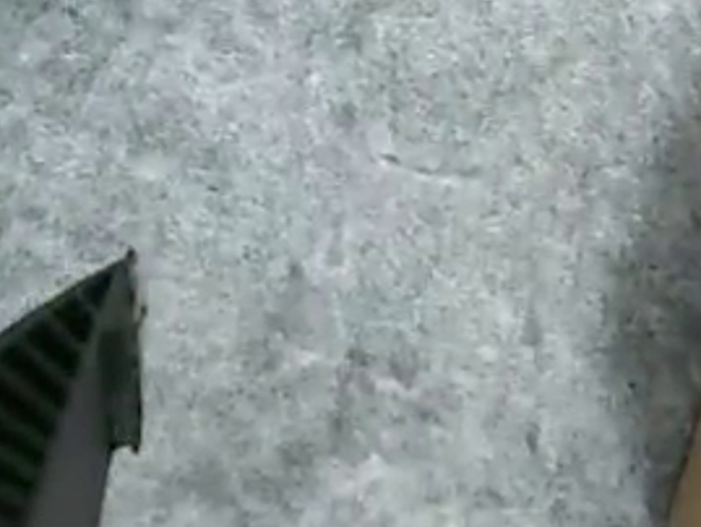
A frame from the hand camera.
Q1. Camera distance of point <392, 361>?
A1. 21.3 centimeters.

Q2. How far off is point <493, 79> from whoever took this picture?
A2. 23.6 centimeters.

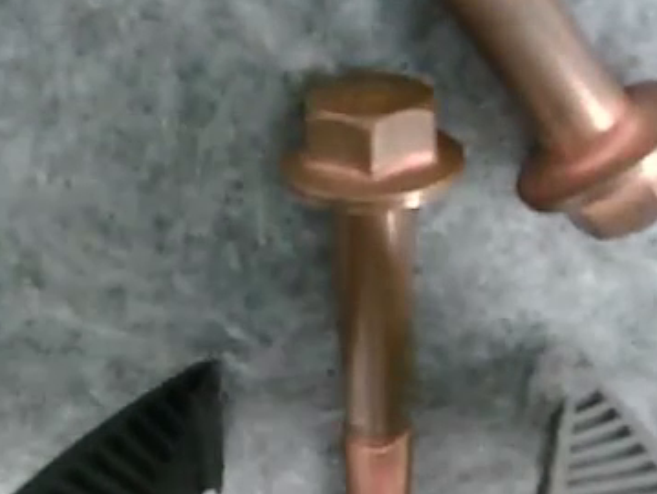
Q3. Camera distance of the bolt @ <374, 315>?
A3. 10.8 centimeters.

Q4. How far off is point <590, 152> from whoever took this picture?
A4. 9.8 centimeters.

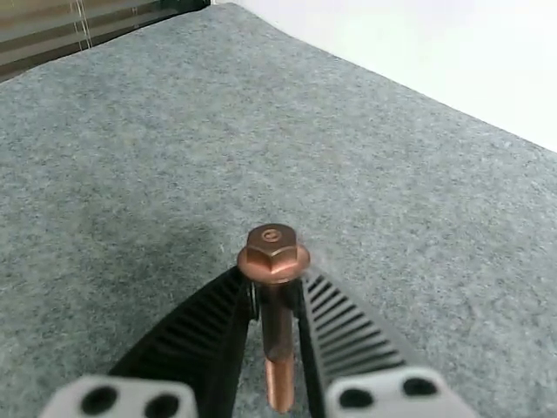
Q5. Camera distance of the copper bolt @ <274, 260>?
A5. 11.8 centimeters.

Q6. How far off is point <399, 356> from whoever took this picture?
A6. 8.8 centimeters.

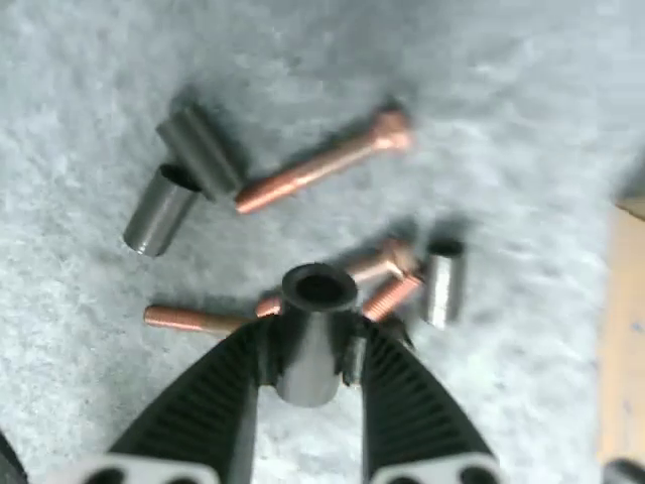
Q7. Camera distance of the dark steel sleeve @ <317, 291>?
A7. 11.4 centimeters.

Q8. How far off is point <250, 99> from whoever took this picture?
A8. 16.8 centimeters.

